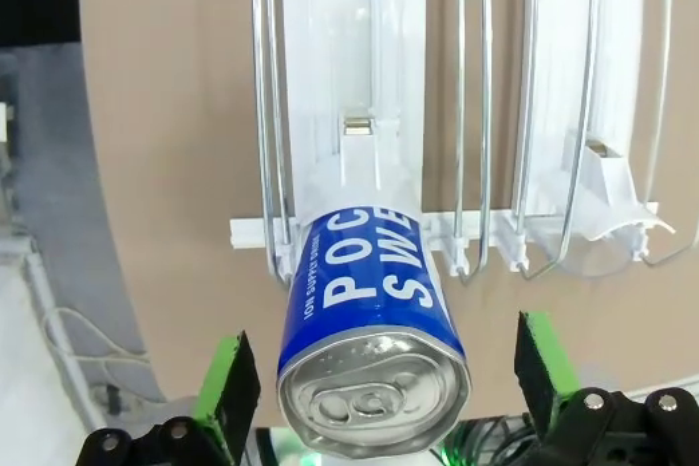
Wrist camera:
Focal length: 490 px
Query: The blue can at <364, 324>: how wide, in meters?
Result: about 0.045 m
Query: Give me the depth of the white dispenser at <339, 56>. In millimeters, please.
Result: about 215 mm
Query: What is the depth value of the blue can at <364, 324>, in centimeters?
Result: about 11.4 cm
